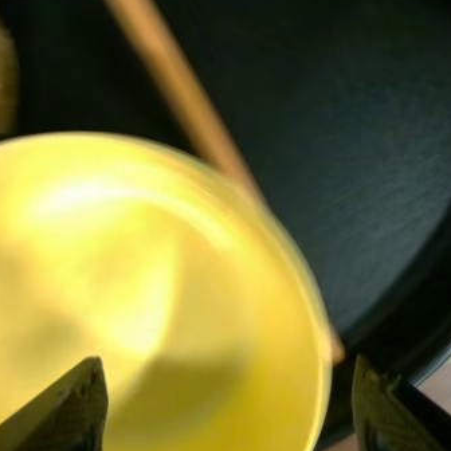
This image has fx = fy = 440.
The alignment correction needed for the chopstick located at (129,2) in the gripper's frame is 3 cm left and 7 cm up.
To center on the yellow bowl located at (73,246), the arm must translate left.
